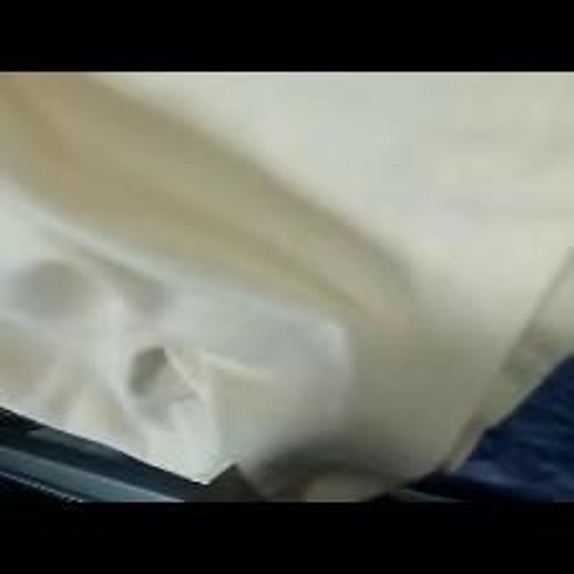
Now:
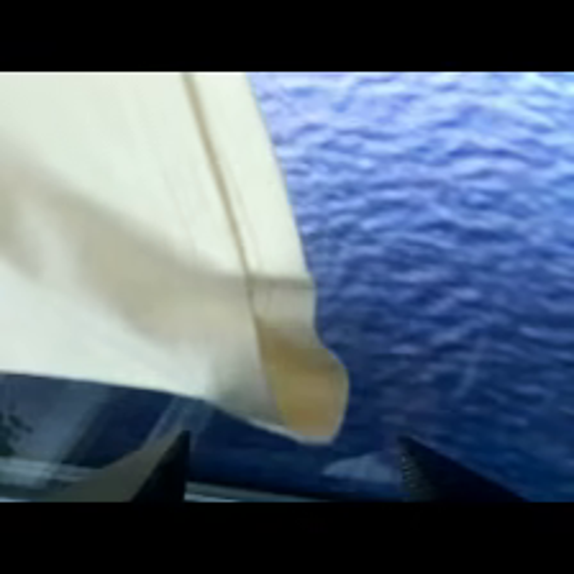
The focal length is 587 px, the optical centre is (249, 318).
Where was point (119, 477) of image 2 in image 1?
on the gripper
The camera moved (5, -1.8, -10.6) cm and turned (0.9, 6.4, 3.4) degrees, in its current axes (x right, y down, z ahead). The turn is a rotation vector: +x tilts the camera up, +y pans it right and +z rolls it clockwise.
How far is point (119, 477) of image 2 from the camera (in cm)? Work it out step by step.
In image 1: it moves with the camera, so can't triangulate
Depth: about 15.3 cm
